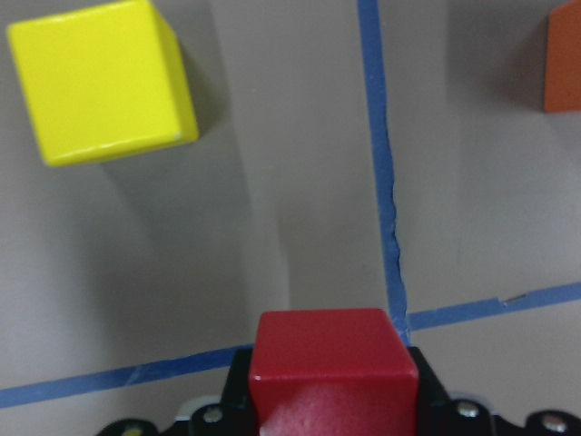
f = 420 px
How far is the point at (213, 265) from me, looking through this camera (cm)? The depth is 20.8 cm.
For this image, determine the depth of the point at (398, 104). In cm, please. 20.2 cm from the camera.
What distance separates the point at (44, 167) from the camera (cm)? 19.4 cm, roughly.
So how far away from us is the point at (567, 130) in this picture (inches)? Estimated at 8.3 in.
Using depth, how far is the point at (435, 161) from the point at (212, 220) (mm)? Straight line: 113 mm.
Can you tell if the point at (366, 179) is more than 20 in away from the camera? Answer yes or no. No
